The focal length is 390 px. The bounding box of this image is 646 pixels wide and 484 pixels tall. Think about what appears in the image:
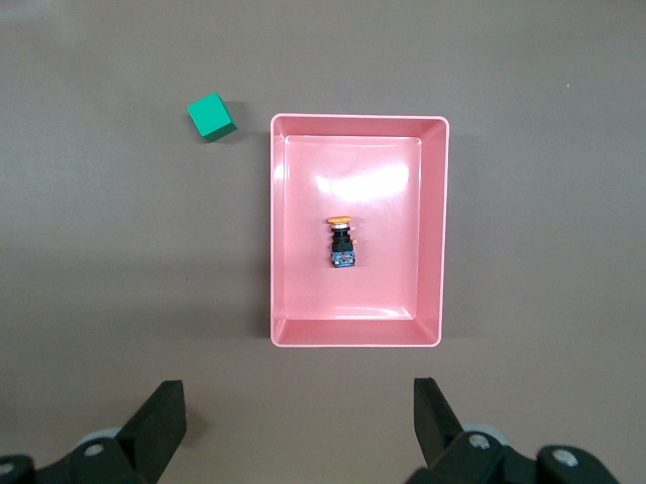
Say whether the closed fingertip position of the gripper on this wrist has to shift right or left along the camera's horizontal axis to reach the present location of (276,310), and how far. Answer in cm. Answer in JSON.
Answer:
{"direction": "left", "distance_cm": 6.1}

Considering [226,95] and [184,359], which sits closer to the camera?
[226,95]

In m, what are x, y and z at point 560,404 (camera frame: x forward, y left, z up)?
(0.668, -0.406, -0.279)

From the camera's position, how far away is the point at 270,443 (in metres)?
0.66

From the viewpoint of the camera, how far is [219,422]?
0.66 meters

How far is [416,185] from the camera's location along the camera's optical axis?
24.66 inches

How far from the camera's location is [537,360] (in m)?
0.66

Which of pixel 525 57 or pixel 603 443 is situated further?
pixel 603 443

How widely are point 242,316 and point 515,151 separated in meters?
0.52

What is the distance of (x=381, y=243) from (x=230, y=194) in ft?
0.83

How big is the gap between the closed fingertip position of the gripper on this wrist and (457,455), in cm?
7.8

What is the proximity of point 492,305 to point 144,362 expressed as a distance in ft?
1.92

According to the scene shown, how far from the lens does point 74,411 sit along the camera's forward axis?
2.134ft

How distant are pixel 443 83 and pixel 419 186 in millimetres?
165

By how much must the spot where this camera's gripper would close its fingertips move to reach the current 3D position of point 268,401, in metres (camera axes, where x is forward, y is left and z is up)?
(0.493, 0.084, -0.208)

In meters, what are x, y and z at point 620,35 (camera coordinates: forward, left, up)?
(0.610, -0.464, 0.328)

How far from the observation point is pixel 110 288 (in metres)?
0.63

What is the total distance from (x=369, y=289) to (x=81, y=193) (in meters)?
0.49

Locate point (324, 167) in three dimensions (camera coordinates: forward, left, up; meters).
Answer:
(0.622, 0.002, 0.120)

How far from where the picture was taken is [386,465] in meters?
0.67

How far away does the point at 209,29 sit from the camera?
1.961 feet

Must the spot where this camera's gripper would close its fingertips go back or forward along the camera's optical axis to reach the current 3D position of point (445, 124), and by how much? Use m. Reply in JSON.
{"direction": "forward", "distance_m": 0.360}

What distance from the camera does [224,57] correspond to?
1.976 feet
